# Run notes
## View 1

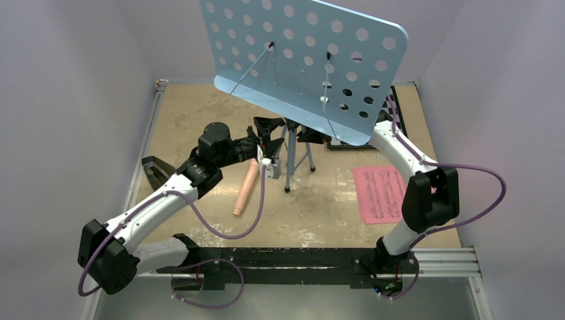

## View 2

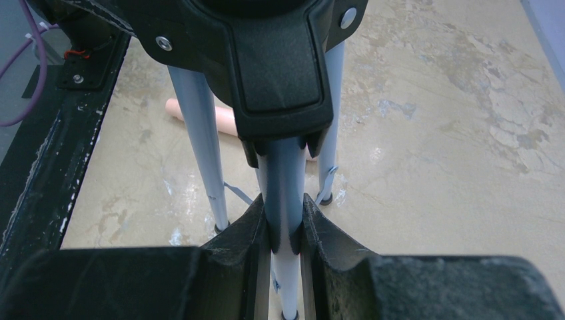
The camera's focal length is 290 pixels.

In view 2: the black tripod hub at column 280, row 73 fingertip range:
89 mm.
